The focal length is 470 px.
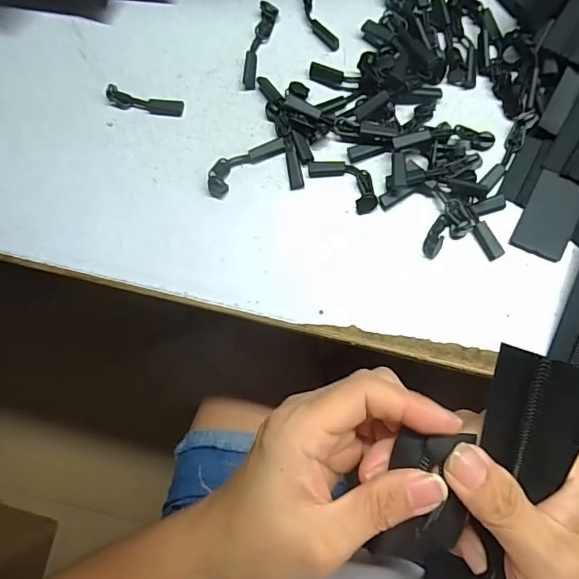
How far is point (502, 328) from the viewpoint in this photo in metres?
0.27

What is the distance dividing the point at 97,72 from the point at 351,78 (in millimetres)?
180

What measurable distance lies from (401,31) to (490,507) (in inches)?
11.07

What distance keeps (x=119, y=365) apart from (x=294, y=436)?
54.27 inches

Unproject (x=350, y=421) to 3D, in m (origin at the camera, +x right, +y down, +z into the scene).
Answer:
(0.023, 0.051, 0.177)

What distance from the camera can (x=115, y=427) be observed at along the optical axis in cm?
146.1

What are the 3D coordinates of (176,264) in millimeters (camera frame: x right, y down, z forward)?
(-73, -16, 308)

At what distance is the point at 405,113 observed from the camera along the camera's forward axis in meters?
0.30

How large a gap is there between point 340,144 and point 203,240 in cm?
10.8

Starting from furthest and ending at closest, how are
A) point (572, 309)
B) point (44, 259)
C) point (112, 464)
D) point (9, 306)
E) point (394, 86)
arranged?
point (112, 464), point (9, 306), point (44, 259), point (394, 86), point (572, 309)

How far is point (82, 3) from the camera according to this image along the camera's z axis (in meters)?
0.33

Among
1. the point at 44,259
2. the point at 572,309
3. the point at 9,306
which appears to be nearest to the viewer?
the point at 572,309

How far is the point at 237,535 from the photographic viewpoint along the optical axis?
18.1 centimetres

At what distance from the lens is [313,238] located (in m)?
0.30

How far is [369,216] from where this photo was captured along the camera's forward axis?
29.3 centimetres

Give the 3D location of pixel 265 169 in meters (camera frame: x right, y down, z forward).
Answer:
(-0.015, -0.079, 0.310)

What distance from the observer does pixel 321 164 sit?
301 mm

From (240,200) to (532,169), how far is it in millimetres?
184

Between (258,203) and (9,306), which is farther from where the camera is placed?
(9,306)

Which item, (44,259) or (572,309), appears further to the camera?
(44,259)

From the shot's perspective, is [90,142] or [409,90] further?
[90,142]

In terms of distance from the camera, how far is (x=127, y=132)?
1.086 ft

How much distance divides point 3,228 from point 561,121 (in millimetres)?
369
